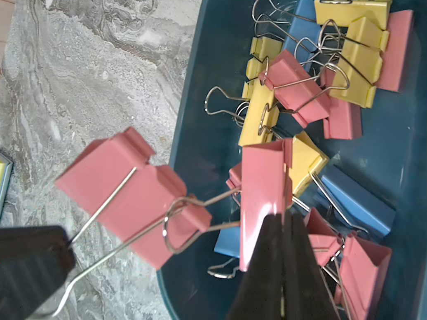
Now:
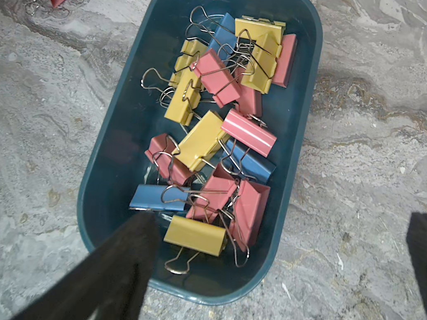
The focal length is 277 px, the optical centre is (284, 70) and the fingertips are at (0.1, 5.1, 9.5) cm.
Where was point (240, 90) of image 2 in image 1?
[330, 106]
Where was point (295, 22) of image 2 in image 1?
out of view
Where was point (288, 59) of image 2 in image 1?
[402, 50]
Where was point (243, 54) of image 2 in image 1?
[330, 51]
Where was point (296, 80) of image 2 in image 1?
[419, 81]
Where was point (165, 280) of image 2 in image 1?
out of view
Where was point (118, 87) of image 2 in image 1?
[180, 113]
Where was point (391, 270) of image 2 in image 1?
out of view
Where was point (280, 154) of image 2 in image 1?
[402, 193]
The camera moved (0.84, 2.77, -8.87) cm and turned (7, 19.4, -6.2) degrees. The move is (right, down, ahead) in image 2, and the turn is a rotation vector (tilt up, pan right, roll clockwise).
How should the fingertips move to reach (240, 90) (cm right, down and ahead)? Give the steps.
In image 1: (330, 106)
Lens distortion: small
With the camera's turn undone = (330, 106) rotated by (-7, -19.4, 6.2) degrees = (229, 141)
Shift in y = 141 - 90 = 51 px
Pixels from centre = 141 - 70 = 71 px
Depth = (focal length * move down - pixels from centre * move ahead) / shift = (277 * 2.77 - 71 * (-8.87)) / 51 = (767.29 - (-629.77)) / 51 = 1397.06 / 51 = 27.4 cm
Right of the camera = (x - centre x) * depth / focal length = (240 - 284) * 27.4 / 277 = -4.4 cm
Down from the camera = (y - centre y) * depth / focal length = (90 - 70) * 27.4 / 277 = 2.0 cm
Offset = (right, down, depth) - fingertips = (-4.4, 2.0, 27.4) - (0.1, 5.1, 9.5) = (-4.5, -3.1, 17.9) cm
Would closing now pinch that exact spot? no
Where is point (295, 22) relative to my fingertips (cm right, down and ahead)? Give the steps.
In image 1: out of view, so can't triangulate
Depth by eye ~ 29.4 cm
Right of the camera ~ 1.2 cm
Down from the camera ~ -4.7 cm
Offset = (right, down, depth) - fingertips = (1.2, -4.7, 29.4) - (0.1, 5.1, 9.5) = (1.1, -9.8, 19.9) cm
Would closing now pinch that exact spot? no
